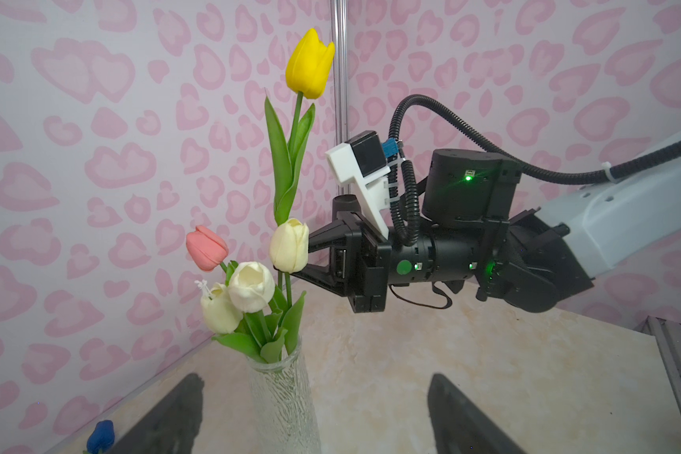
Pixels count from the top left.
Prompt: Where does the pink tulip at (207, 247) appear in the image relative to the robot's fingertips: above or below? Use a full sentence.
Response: In the image, the pink tulip at (207, 247) is above the robot's fingertips.

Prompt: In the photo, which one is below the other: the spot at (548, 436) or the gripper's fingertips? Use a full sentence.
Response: The spot at (548, 436) appears below the gripper's fingertips in the photo.

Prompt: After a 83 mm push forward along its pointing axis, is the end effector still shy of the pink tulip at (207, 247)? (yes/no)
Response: yes

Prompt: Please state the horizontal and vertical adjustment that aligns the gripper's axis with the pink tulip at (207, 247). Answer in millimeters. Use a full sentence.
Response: The gripper should go 108 mm to the left and 49 mm down.

